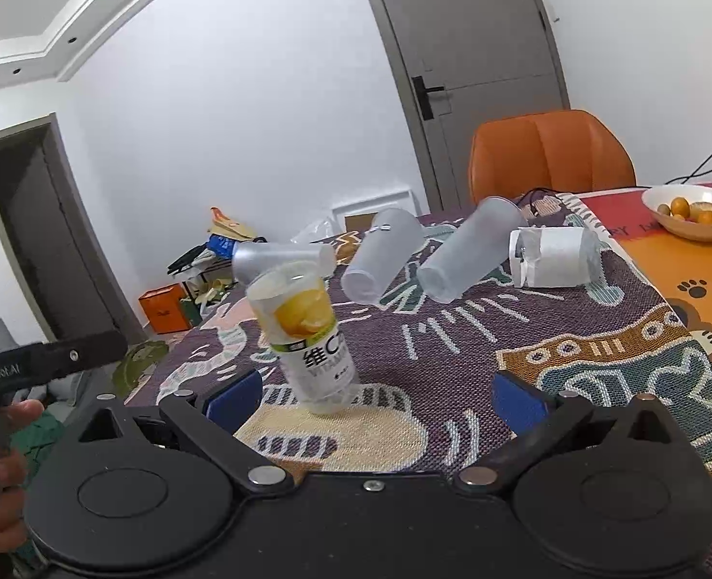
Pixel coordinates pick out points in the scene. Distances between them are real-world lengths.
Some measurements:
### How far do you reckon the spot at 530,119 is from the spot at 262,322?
0.945 m

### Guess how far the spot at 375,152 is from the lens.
1.802 m

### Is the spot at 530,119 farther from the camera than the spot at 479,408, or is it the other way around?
the spot at 530,119

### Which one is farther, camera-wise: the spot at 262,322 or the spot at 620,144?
the spot at 620,144

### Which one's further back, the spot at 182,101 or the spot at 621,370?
the spot at 182,101

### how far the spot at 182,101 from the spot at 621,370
2.359 m

